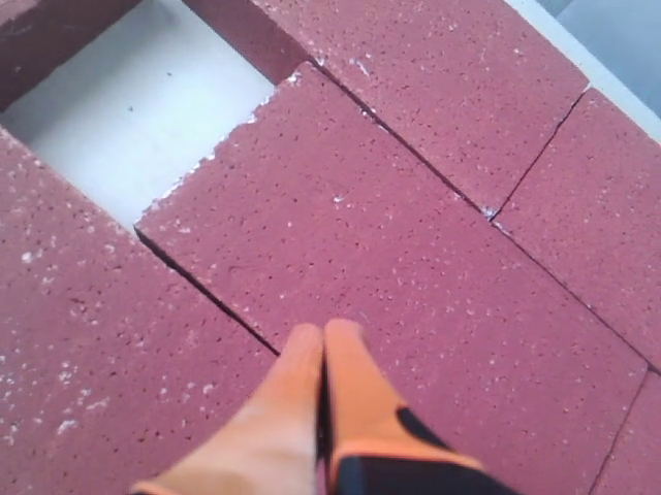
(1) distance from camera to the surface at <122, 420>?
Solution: 19.4 cm
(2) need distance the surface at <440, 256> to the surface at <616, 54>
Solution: 27.5 cm
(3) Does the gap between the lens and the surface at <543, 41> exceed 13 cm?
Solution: Yes
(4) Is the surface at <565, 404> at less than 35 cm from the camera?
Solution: Yes
